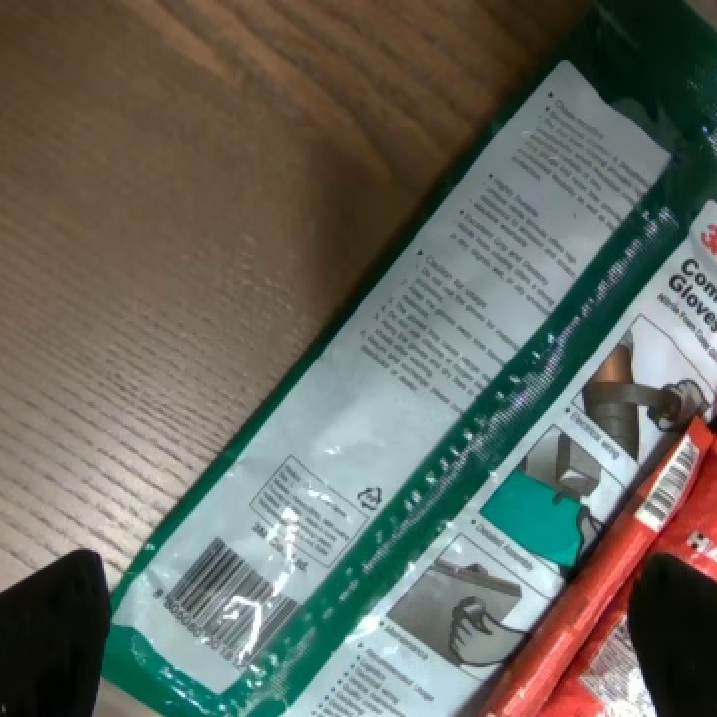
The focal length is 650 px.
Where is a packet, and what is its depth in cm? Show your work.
Position in the image: (660, 230)
Endpoints: (362, 291), (602, 524)
Size in the image = √((602 - 362)² + (524 - 291)²) = 334 px
Actual size ≈ 11.4 cm
Depth = focal length × actual size / size in the image = 650 × 11.4 / 334 = 22.2 cm
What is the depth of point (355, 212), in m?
0.221
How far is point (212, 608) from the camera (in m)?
0.217
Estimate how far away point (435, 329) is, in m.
0.211
